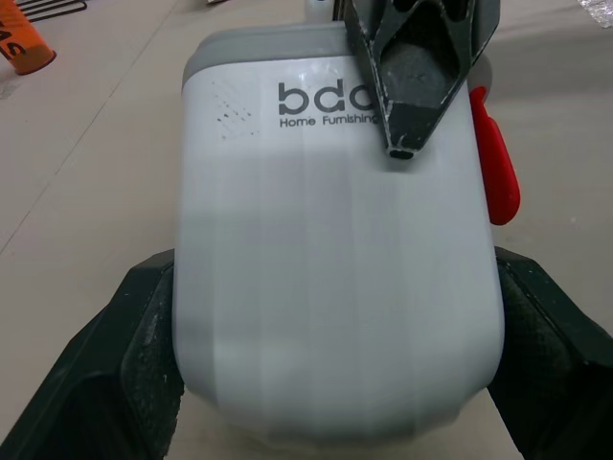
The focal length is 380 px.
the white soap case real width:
2 inches
